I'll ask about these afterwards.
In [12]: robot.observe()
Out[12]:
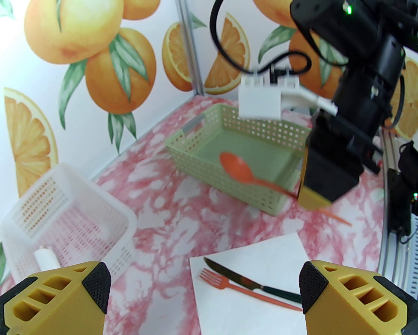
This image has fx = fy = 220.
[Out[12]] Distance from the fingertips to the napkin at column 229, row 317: 25.9 cm.
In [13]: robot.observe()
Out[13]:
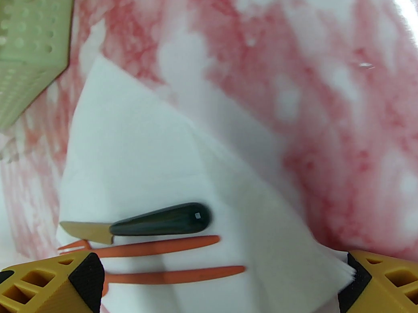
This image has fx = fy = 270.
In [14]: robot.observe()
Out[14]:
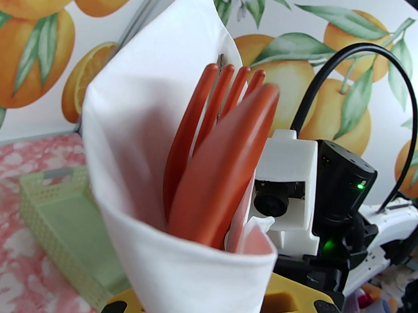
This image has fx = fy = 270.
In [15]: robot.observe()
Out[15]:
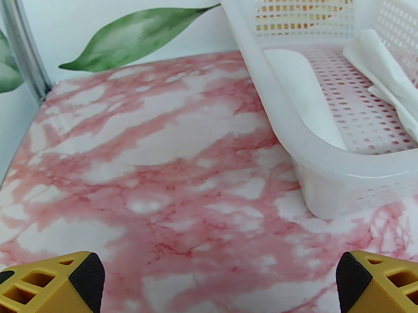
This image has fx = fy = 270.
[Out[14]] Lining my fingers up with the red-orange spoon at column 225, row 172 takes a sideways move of 0.6 cm to the right.
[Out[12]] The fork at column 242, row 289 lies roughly 26.3 cm from the fingertips.
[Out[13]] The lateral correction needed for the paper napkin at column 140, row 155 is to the left.
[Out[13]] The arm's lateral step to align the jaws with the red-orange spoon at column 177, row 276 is 1.6 cm to the left.
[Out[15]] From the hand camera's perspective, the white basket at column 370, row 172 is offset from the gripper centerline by 3.1 cm up.
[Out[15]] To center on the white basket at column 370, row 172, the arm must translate right.
